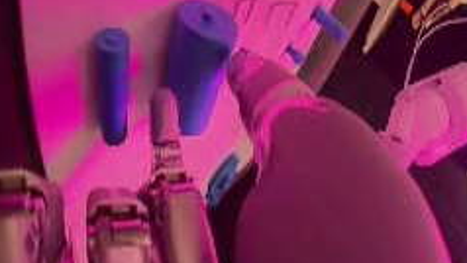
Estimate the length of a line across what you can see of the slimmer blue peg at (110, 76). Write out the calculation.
Physical size ≈ 4.8 cm
Edges: (110, 28), (110, 146)
Size in pixels = 146 − 28 = 118 px
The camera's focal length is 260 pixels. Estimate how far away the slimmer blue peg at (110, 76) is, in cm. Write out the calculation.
Depth = focal length × physical size ÷ size in pixels = 260 × 4.8 ÷ 118 = 10.6 cm
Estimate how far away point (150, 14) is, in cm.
11.8
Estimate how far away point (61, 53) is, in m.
0.09
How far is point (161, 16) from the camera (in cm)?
12.5
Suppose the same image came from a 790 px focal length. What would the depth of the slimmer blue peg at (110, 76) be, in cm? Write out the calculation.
Depth = focal length × physical size ÷ size in pixels = 790 × 4.8 ÷ 118 = 32.1 cm
